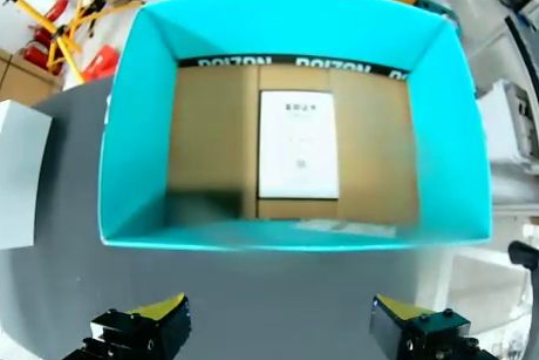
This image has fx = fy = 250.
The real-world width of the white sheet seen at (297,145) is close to 4.4 inches.
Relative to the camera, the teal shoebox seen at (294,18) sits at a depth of 9.5 inches.
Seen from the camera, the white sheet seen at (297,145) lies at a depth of 13.6 inches.
